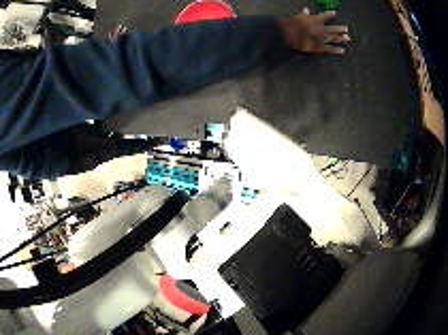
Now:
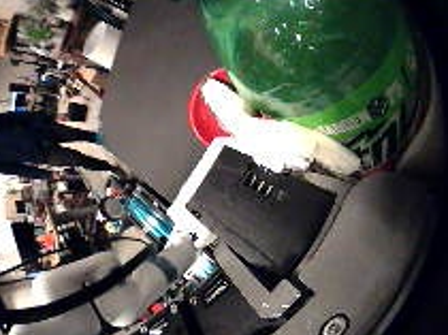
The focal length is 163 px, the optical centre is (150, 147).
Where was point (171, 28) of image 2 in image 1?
[136, 8]
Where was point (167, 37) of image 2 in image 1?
[135, 15]
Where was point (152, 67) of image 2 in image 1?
hidden
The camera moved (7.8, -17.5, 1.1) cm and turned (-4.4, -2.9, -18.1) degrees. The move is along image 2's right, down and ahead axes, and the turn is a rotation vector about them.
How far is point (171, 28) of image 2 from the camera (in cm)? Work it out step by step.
Same point in image 1: (136, 8)
Lens distortion: too large to triangulate
Depth by eye ≈ 44.0 cm
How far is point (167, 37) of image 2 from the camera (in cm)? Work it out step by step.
Same point in image 1: (135, 15)
Lens distortion: too large to triangulate
Depth by eye ≈ 45.1 cm
